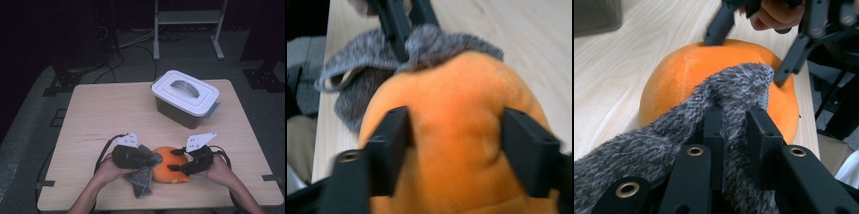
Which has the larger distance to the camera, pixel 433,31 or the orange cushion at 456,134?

pixel 433,31

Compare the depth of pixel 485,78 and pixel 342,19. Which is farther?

pixel 342,19

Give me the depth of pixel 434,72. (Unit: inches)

4.5

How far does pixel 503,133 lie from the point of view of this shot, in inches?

3.6

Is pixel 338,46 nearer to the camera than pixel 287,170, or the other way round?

pixel 287,170

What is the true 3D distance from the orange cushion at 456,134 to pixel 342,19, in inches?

14.1

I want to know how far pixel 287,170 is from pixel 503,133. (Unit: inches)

11.4

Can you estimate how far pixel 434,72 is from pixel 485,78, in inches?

1.2

